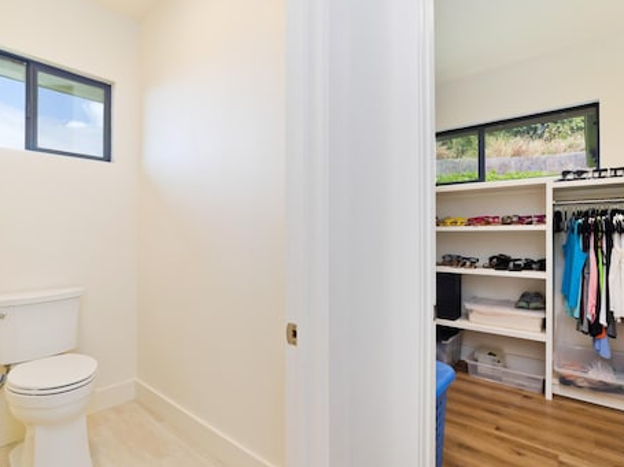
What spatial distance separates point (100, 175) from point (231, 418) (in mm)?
1696

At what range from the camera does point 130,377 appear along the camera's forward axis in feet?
7.86

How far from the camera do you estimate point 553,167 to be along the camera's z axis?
278 cm

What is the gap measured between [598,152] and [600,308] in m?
1.14

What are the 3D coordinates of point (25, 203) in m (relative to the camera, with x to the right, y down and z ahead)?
(-1.61, -0.17, 2.01)

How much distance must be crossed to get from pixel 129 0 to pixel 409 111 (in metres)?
2.19

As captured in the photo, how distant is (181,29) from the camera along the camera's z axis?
6.78ft

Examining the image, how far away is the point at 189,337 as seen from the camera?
1.96 metres

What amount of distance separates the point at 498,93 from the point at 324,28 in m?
2.71

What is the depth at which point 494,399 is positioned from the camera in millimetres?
2415

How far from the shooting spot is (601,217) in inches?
93.1

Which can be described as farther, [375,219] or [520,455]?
[520,455]

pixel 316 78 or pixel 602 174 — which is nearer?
pixel 316 78

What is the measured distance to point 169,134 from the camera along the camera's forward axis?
7.04 feet

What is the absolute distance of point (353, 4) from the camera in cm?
94

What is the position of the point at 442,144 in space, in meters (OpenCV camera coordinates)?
(1.27, -0.87, 3.38)

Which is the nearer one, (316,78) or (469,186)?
(316,78)

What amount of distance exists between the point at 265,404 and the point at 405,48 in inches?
57.9

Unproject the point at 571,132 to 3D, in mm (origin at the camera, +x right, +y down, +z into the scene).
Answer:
(2019, -786, 2669)

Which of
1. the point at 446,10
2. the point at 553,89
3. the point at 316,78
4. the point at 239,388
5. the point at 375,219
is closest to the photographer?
the point at 316,78

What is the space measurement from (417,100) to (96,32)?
2.29m

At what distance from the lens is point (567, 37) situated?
2.48 meters

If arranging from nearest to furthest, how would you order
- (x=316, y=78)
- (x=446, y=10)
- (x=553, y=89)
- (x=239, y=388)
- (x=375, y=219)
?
(x=316, y=78) → (x=375, y=219) → (x=239, y=388) → (x=446, y=10) → (x=553, y=89)
